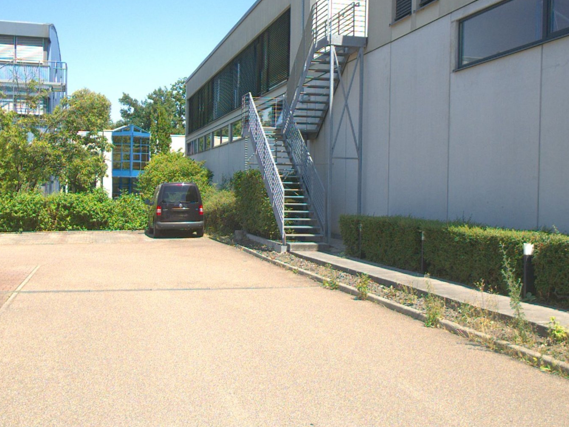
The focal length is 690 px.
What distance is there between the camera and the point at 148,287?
462 inches

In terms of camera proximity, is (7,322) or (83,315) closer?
(7,322)

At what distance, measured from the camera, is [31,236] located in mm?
24771

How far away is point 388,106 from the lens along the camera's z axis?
16627mm

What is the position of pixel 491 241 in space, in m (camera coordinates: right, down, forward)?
(3.04, 0.39, 10.17)

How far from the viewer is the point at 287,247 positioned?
16964 mm

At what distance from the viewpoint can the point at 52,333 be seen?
309 inches

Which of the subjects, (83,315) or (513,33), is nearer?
(83,315)

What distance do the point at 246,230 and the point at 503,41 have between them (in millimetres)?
10220

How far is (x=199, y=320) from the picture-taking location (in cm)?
860

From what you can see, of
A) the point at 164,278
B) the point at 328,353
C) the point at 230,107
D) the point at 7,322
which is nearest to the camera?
the point at 328,353

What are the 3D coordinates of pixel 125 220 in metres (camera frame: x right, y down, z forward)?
(-6.39, 0.28, 27.35)

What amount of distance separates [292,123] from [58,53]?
97.3ft

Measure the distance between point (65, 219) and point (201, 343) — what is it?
68.9 ft

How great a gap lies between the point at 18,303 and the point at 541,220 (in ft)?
26.6

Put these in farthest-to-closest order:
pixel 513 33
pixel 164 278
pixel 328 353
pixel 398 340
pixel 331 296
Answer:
pixel 513 33
pixel 164 278
pixel 331 296
pixel 398 340
pixel 328 353

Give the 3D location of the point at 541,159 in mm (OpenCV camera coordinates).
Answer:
(4102, -832, 11043)

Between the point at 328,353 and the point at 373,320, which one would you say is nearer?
the point at 328,353

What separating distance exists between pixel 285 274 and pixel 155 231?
10596mm

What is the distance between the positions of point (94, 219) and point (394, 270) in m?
17.2

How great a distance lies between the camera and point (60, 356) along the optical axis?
656 centimetres

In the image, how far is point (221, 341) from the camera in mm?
7429

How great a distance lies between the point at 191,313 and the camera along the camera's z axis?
905 centimetres
